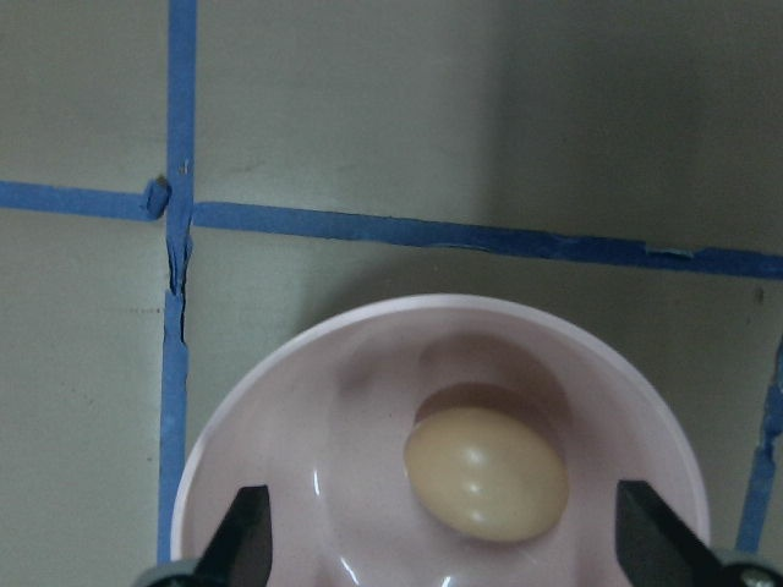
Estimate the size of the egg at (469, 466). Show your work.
True span ≈ 5.9 cm
Opposite edges: (409, 436), (562, 513)
Span in the image = sqrt((562 - 409)^2 + (513 - 436)^2) = 171 px
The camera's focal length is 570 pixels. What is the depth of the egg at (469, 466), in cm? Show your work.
Depth = focal length * true span / span in the image = 570 * 5.9 / 171 = 19.7 cm
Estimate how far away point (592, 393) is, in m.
0.183
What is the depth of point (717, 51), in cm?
20.2
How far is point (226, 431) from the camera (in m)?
0.159
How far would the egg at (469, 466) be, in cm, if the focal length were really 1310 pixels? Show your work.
Depth = focal length * true span / span in the image = 1310 * 5.9 / 171 = 45.2 cm
